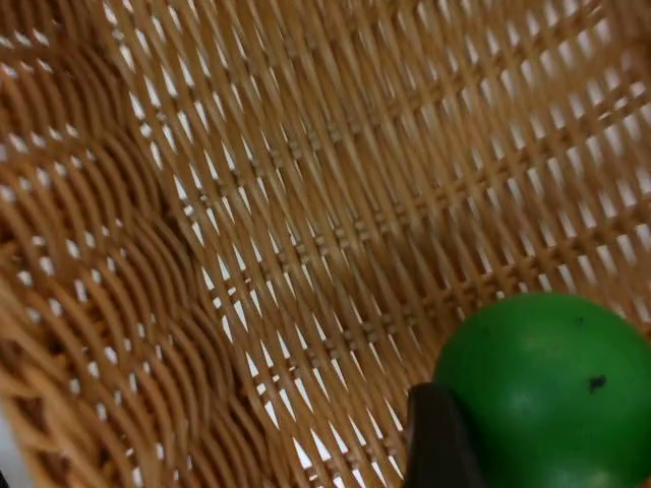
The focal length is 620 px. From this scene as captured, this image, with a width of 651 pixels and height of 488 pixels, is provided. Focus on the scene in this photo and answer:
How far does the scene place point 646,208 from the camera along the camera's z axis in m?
0.16

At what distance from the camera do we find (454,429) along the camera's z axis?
97 mm

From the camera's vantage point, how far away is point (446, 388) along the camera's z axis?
0.374 ft

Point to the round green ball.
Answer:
[544,390]

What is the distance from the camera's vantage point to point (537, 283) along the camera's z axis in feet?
0.55

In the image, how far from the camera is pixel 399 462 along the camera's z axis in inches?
6.93
